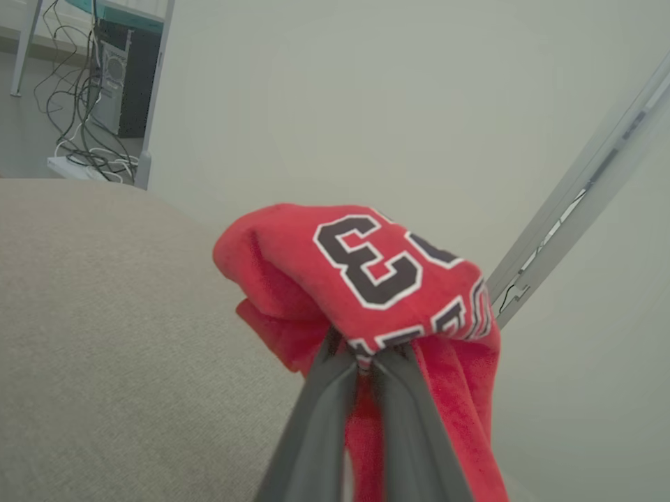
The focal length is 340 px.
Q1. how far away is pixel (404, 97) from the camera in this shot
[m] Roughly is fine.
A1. It's 0.62 meters away.

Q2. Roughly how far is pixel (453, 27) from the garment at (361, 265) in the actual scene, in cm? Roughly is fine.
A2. Best guess: 64 centimeters.

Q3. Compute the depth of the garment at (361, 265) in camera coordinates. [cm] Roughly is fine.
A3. About 8 centimeters.

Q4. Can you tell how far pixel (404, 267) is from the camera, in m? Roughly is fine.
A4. I'd estimate 0.08 meters.

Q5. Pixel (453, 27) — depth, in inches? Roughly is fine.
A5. About 22 inches from the camera.

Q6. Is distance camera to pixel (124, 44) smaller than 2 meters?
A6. yes

